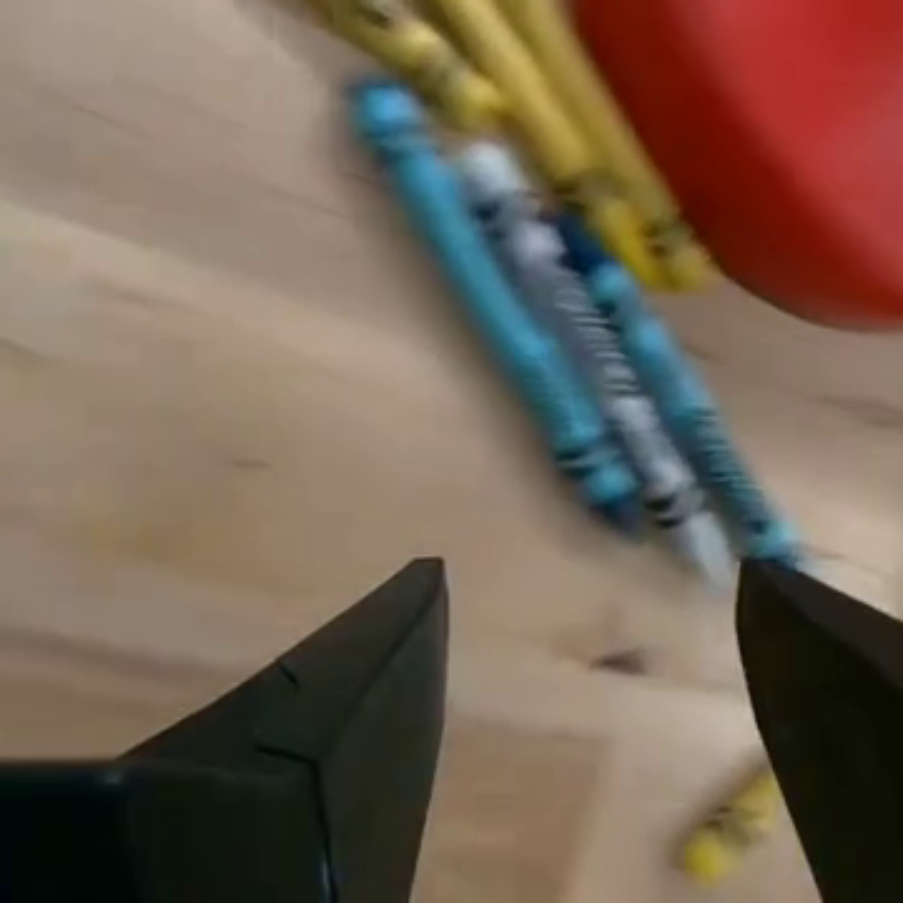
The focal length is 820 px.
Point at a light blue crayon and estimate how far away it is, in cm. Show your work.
Location: (382, 109)
Opposite edges: (365, 81), (637, 529)
Span in the image = √((637 − 365)² + (529 − 81)²) = 524 px
Physical span ≈ 9.2 cm
Depth = focal length × physical span ÷ span in the image = 820 × 9.2 ÷ 524 = 14.4 cm
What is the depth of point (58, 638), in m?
0.120
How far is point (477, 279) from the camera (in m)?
0.138
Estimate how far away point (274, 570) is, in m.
0.132
